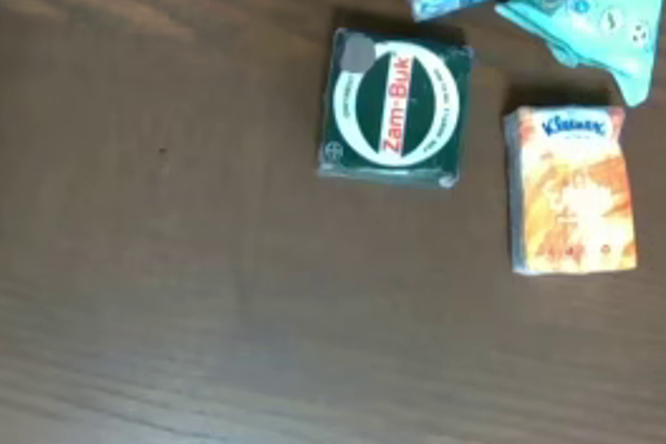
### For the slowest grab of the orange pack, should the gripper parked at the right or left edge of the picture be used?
left

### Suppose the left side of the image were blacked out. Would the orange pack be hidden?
no

